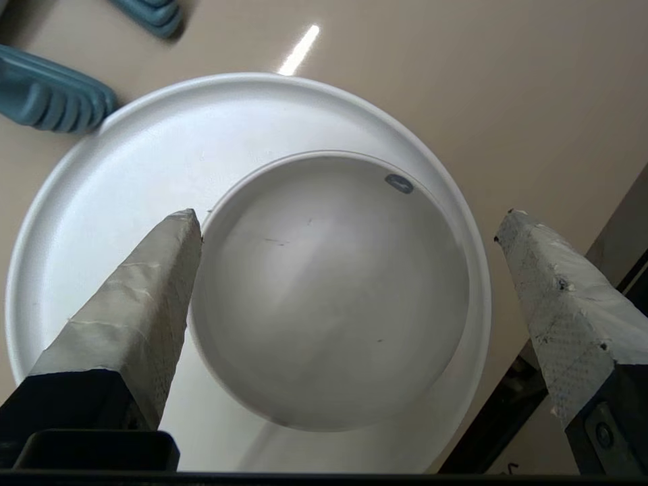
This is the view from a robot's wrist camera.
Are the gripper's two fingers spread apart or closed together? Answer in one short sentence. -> The gripper's fingers are spread apart.
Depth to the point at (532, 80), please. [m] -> around 0.249 meters
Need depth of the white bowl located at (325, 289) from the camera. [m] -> around 0.215 meters
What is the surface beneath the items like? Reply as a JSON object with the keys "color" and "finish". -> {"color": "beige", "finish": "glossy"}
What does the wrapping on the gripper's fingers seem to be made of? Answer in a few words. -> Silvery or whitish tape
